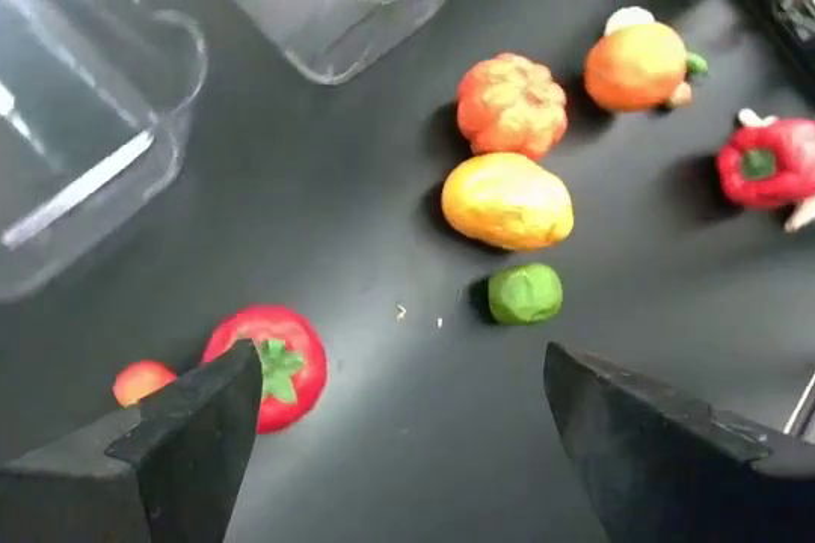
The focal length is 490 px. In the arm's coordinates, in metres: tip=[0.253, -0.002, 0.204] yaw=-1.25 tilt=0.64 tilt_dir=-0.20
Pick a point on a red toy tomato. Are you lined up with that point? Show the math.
Red toy tomato: at (269, 325)
Going straight down, the gripper lands at: (281, 369)
Gap right in the image ~ -0.006 m
Gap up in the image ~ 0.023 m
Image right, in the arm's axes = (cos(yaw), sin(yaw)) = (cos(-1.25), sin(-1.25)) = (0.315, -0.949)
Image up, in the arm's axes = (-sin(yaw), cos(yaw)) = (0.949, 0.315)
Move = gap right * image right + gap up * image up = -0.006 * (0.315, -0.949) + 0.023 * (0.949, 0.315) = (0.020, 0.013) m
Goal = tip + move = (0.253, -0.002) + (0.020, 0.013) = (0.273, 0.011) m
Length of the move = sqrt(0.020**2 + 0.013**2) = 0.024 m
Lined up (within 0.02 m)? 0.024 >= 0.02, so no
